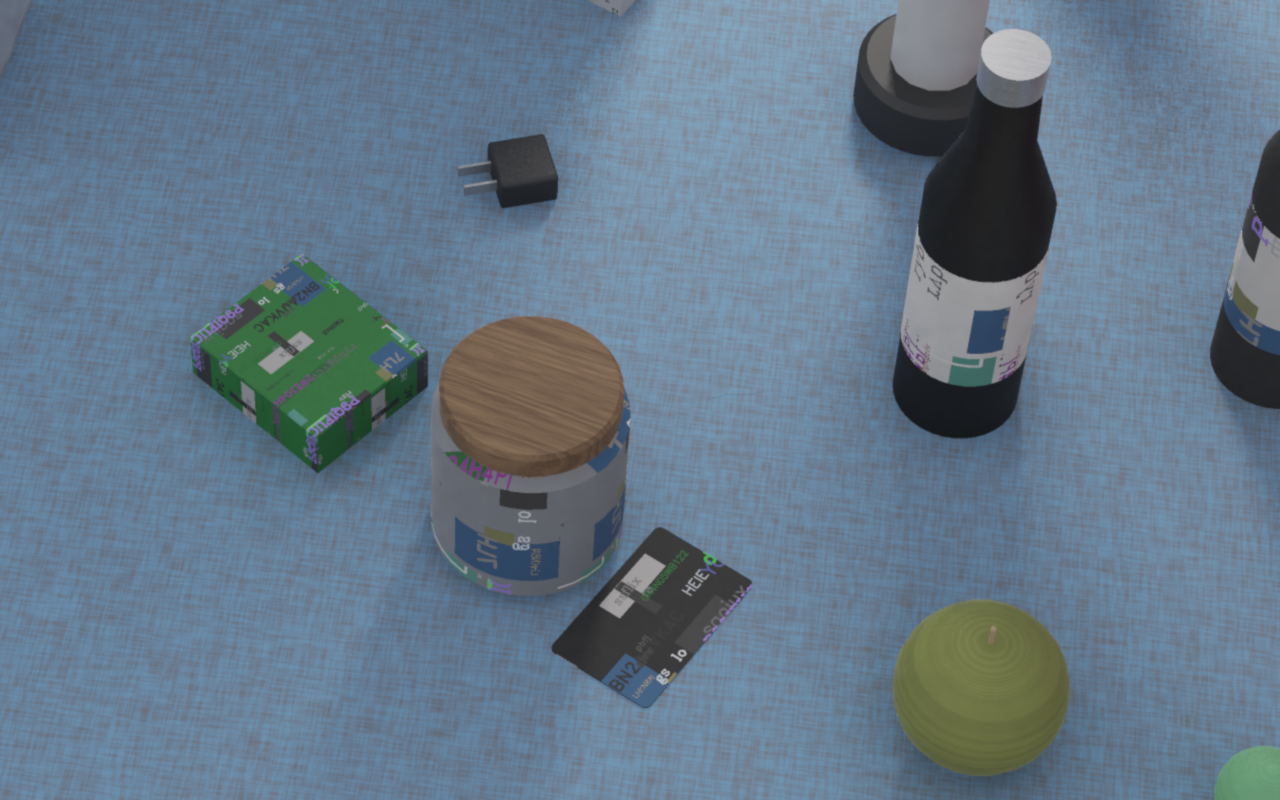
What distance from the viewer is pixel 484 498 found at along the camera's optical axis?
5.199 ft

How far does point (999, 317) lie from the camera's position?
164.0 cm

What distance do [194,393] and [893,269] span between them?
0.345 metres

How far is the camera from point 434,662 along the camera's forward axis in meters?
1.619

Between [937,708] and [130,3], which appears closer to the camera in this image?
[937,708]

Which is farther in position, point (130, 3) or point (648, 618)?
point (130, 3)

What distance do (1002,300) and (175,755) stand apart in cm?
42.0

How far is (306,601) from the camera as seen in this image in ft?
5.367

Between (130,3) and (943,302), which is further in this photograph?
(130,3)

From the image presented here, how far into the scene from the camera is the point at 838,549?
1.667 meters

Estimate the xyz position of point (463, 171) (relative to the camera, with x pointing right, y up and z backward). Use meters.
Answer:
(-0.087, 0.113, -1.786)

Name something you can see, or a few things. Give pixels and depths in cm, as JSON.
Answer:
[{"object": "card", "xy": [652, 617], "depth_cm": 163.8}, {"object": "box", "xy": [309, 362], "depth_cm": 168.4}]

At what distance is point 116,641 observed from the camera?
161.8 cm

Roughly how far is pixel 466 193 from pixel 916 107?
226 mm

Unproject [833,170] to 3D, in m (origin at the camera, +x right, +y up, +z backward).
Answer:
(0.097, 0.115, -1.810)

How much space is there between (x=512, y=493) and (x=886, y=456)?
0.213 metres

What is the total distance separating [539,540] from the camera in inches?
63.08

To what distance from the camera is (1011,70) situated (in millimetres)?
1540
